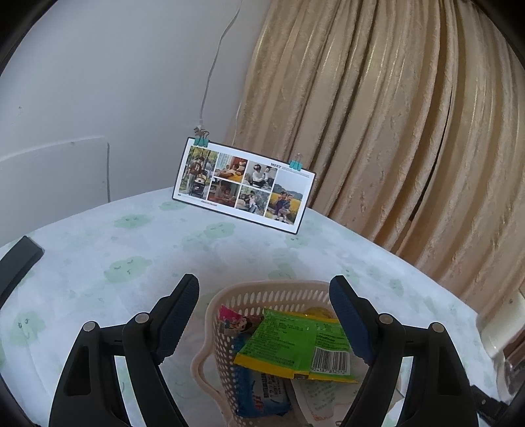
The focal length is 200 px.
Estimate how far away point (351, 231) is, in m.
0.476
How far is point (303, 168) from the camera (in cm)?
41.8
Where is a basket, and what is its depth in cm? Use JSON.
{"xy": [262, 296], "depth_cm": 19.3}
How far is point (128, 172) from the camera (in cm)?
71.6
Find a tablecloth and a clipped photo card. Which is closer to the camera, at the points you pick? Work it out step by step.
Tablecloth: pixel (98, 263), depth: about 20.7 cm
Clipped photo card: pixel (244, 186), depth: about 42.2 cm
Comparison: 20.7 < 42.2
Closer: tablecloth
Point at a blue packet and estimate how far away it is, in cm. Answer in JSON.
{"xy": [262, 391], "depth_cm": 12.7}
